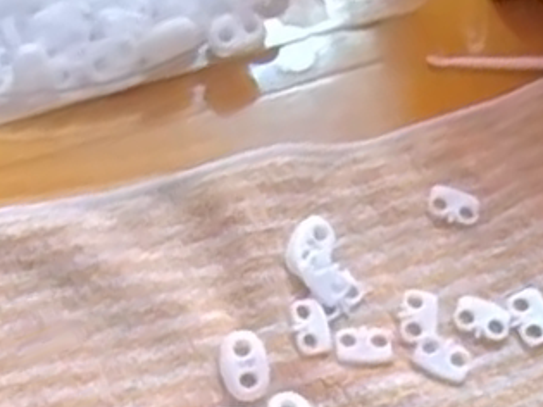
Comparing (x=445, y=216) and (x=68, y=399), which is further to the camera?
(x=445, y=216)

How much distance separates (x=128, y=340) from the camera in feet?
1.16

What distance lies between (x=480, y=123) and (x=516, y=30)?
54mm

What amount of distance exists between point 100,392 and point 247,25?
141mm

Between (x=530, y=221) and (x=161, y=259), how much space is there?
13.0 centimetres

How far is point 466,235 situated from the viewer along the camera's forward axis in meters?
0.38

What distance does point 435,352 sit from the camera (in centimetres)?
35.6

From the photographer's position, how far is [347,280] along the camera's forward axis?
366 millimetres

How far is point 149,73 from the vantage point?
15.36 inches

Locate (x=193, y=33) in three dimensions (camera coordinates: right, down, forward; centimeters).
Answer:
(-2.8, -6.1, 38.9)

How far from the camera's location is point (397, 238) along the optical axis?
380 millimetres

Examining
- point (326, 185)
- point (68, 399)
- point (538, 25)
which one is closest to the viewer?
point (68, 399)

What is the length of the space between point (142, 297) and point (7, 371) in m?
0.05

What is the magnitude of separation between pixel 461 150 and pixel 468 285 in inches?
2.04

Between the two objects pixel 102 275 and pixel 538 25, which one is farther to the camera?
pixel 538 25

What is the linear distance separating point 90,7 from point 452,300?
0.17 metres

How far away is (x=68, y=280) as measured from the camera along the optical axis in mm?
359

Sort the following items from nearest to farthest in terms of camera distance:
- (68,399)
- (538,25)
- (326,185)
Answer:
(68,399) → (326,185) → (538,25)

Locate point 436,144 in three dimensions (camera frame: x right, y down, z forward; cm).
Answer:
(6.0, -2.2, 39.5)

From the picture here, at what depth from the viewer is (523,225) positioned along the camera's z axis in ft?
1.26

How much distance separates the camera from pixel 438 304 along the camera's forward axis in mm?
367

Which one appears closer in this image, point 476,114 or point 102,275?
point 102,275

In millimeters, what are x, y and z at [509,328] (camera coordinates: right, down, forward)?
(79, 42, 364)
